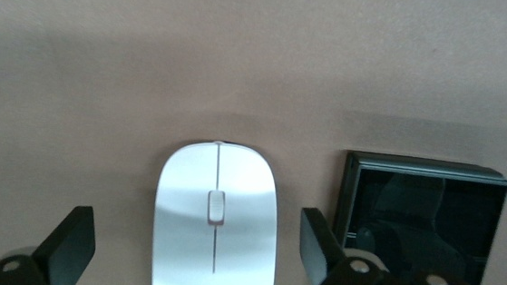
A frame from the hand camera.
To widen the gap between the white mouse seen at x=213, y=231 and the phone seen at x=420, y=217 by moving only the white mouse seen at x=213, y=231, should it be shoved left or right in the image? left
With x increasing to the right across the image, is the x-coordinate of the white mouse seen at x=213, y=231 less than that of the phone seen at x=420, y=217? yes
